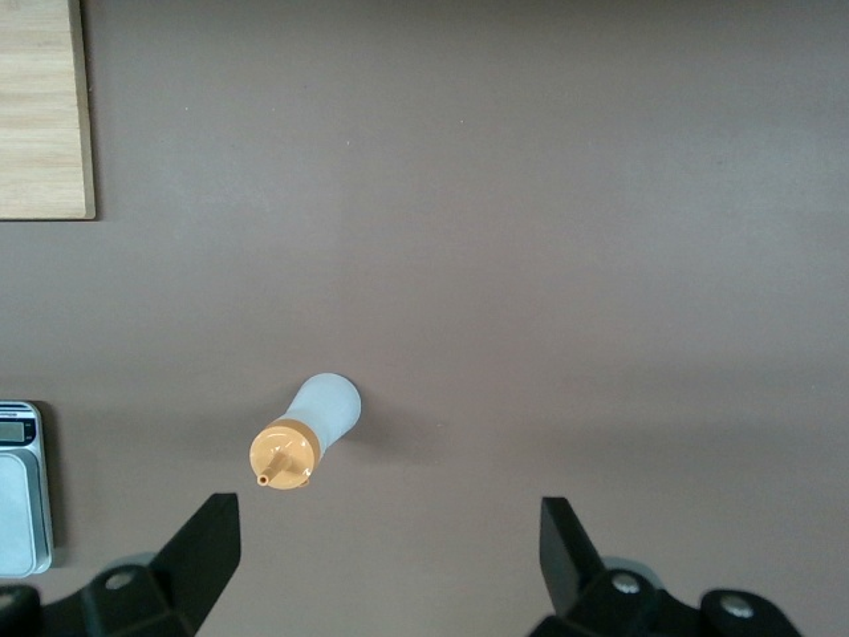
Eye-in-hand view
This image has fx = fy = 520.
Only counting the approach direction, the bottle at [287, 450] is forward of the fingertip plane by 23.4 cm.
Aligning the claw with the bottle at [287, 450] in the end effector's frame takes 9.8 cm to the left and 7.0 cm down.
